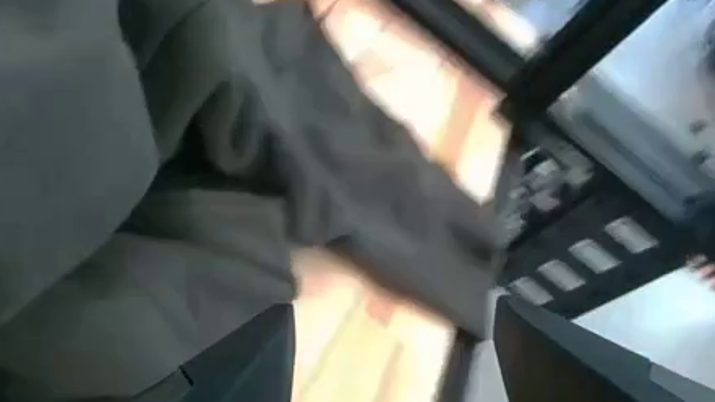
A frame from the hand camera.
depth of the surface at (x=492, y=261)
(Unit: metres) 0.356 metres
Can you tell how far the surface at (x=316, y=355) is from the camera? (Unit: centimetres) 25.0 centimetres
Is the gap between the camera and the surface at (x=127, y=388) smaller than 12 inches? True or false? true
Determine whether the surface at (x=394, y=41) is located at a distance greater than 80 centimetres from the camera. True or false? false
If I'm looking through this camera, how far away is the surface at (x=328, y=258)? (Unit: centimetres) 28.8 centimetres
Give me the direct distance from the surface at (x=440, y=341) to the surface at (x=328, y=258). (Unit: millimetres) 81 millimetres
